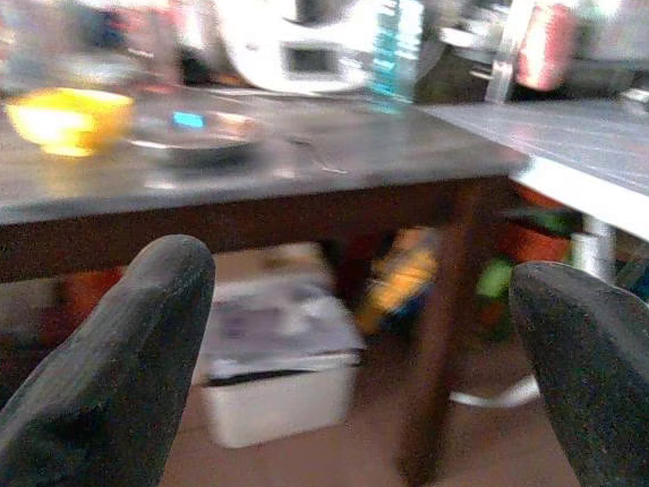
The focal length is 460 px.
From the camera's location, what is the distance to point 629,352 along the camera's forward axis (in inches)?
2.59

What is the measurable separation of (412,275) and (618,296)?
2.912ft

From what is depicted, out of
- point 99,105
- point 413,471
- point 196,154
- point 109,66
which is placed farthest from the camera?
point 413,471

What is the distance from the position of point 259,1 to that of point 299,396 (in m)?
0.787

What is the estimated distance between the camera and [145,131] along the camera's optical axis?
0.547 m

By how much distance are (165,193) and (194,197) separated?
0.091ft

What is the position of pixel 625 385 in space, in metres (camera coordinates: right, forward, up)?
(0.043, 0.065, -0.020)

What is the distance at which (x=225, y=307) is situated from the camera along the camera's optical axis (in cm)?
102.0

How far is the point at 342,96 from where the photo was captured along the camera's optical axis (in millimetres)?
862

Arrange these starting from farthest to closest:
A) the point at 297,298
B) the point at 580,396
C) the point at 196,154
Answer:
the point at 297,298 → the point at 196,154 → the point at 580,396

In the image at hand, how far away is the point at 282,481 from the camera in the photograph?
3.086 feet

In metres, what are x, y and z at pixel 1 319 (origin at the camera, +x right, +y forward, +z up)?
(-0.676, 0.966, -0.160)

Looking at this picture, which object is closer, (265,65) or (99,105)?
(99,105)

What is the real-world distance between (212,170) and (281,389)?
0.578 m

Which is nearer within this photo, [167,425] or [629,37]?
[167,425]

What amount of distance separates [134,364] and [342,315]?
3.113ft

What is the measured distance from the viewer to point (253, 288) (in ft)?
3.442

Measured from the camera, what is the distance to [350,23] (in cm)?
87.6

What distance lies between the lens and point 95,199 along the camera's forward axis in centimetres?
43.6

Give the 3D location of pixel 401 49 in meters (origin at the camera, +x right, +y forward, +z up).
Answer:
(0.124, 0.739, 0.314)

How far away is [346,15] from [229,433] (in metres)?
0.881

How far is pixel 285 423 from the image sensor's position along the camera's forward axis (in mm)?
1014
